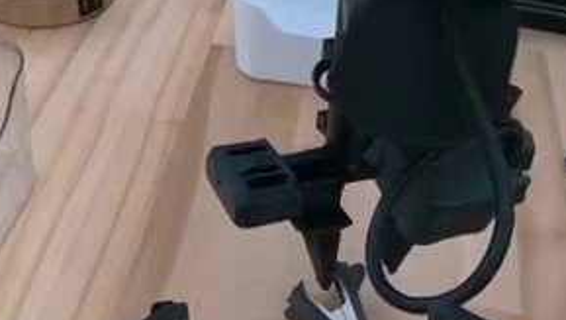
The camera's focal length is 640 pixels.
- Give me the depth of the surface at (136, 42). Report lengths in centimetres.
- Around 59.6 centimetres.
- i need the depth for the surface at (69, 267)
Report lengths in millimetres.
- Around 420 millimetres.
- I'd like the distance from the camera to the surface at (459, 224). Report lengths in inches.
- Around 11.1 inches.
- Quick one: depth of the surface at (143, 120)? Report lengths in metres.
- Around 0.527 metres.
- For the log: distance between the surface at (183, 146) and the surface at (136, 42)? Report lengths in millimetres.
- Around 140 millimetres.
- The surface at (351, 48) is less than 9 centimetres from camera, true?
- No.
